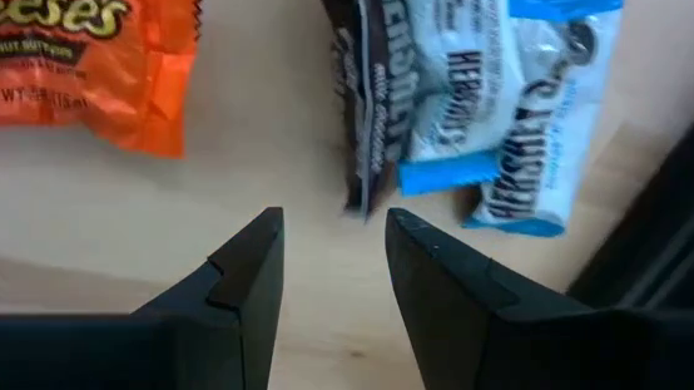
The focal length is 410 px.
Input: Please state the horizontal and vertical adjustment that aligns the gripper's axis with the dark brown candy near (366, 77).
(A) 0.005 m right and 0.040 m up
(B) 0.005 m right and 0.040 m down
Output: A
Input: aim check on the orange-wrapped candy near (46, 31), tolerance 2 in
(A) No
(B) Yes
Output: A
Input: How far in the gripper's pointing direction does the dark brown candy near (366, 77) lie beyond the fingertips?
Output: 0.008 m.
